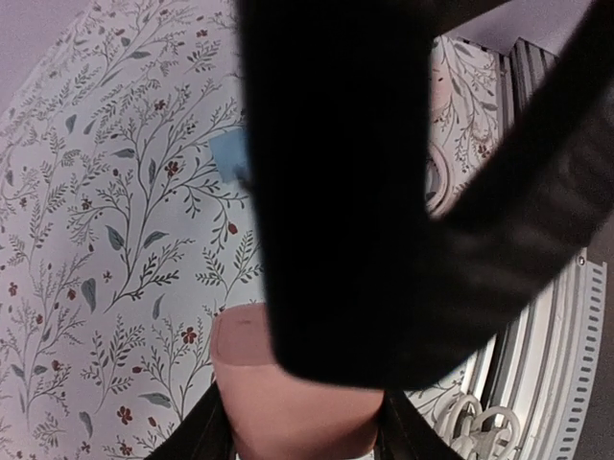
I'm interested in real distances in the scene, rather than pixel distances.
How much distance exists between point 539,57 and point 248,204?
0.480 meters

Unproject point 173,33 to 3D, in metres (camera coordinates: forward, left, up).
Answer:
(0.376, 0.182, 0.266)

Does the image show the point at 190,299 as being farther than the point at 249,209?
No

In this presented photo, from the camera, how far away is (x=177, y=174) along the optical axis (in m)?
0.305

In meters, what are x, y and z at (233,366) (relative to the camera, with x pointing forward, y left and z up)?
(0.062, 0.015, -0.029)

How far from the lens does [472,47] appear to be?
1.198 ft

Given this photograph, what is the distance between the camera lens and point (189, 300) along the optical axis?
267 mm

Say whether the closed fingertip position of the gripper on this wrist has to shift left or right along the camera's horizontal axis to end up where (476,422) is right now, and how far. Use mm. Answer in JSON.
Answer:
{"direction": "right", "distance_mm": 151}

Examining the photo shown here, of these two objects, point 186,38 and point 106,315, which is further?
point 186,38

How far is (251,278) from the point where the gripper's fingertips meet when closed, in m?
0.186

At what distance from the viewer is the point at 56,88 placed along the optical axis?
35.7 cm

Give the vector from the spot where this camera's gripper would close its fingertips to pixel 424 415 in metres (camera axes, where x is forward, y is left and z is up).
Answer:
(0.141, -0.102, -0.110)

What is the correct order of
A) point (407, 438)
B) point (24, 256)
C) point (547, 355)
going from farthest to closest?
1. point (24, 256)
2. point (547, 355)
3. point (407, 438)

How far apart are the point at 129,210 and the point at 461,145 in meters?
0.348

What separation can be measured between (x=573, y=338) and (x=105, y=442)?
1.559ft

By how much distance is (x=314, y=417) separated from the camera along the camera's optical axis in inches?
2.66

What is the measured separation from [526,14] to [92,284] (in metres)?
0.655

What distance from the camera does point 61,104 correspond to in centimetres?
34.5

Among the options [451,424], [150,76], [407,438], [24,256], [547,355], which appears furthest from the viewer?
[150,76]

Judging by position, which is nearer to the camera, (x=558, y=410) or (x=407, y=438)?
(x=407, y=438)

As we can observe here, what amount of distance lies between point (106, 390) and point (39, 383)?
0.310 feet

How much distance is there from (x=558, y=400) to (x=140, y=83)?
23.23 inches

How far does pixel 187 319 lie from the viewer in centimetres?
26.2

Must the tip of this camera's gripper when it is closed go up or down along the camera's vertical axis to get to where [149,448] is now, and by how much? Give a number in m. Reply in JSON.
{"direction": "down", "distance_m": 0.148}

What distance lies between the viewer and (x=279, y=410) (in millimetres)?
65

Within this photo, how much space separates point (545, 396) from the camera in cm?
22.9

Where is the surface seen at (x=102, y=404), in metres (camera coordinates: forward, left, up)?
(0.235, 0.190, -0.169)
